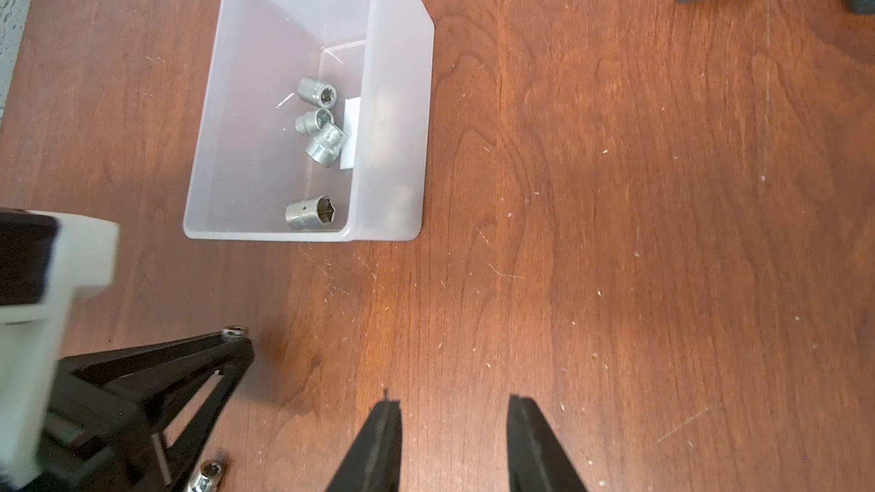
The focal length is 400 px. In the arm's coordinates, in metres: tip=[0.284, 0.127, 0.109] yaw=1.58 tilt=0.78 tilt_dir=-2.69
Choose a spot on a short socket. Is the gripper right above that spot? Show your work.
Short socket: pixel (316, 92)
Where the gripper would land: (544, 362)
Gap right in the picture ≈ -0.138 m
Gap up in the picture ≈ 0.148 m
Picture right, in the arm's axes = (cos(yaw), sin(yaw)) = (cos(1.58), sin(1.58)) = (-0.009, 1.000)
Picture up, in the arm's axes = (-sin(yaw), cos(yaw)) = (-1.000, -0.009)
Move = gap right × picture right + gap up × picture up = -0.138 × (-0.009, 1.000) + 0.148 × (-1.000, -0.009) = (-0.147, -0.139) m
Target = tip + move = (0.284, 0.127) + (-0.147, -0.139) = (0.137, -0.012) m
Length of the move = √((-0.147)² + (-0.139)²) = 0.202 m
Lined up (within 0.02 m)? 0.202 ≥ 0.02, so no
